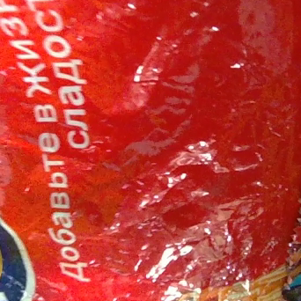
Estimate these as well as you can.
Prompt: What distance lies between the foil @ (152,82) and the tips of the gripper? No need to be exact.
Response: roughly 5 centimetres

